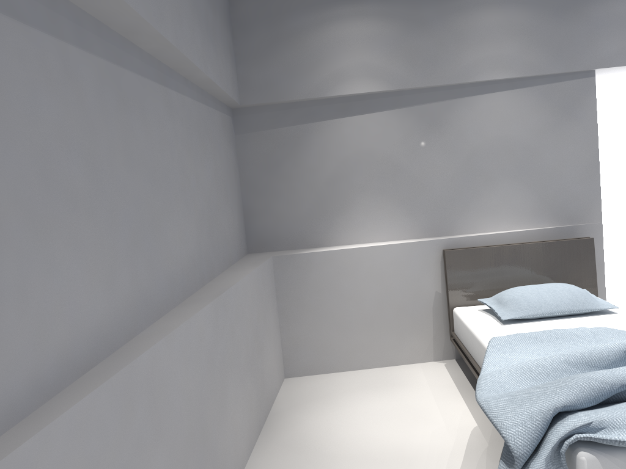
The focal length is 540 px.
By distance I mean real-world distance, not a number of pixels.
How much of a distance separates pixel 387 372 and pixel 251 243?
54.4 inches

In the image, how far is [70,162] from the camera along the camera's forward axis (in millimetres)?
1570

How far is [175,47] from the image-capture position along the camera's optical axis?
2.27 metres

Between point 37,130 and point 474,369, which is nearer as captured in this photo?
point 37,130

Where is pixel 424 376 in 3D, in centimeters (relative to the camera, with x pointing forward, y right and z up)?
(372, 76, -97)

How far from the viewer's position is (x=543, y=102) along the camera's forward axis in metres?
3.92

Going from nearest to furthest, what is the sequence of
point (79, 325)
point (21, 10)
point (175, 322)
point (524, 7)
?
1. point (21, 10)
2. point (79, 325)
3. point (175, 322)
4. point (524, 7)

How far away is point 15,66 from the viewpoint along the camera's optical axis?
134cm

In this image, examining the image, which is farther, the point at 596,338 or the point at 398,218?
the point at 398,218

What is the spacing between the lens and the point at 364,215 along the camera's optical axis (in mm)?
4069

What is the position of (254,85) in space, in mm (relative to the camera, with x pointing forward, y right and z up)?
(3918, -426, 1080)

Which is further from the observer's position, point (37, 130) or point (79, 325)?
point (79, 325)

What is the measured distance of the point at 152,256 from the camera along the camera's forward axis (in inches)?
84.7

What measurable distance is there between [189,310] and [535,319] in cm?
217

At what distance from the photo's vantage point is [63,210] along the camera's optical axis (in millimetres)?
1508

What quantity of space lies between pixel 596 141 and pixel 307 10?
229 centimetres

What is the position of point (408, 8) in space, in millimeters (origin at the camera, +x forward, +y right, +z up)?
(3840, 678, 1600)

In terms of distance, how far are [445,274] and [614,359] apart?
168 centimetres

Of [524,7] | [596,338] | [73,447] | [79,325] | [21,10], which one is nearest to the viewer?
[73,447]

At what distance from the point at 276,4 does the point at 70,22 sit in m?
2.47

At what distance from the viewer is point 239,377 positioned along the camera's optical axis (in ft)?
9.03

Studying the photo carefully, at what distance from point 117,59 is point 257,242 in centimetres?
229

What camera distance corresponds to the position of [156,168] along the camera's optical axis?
7.50ft
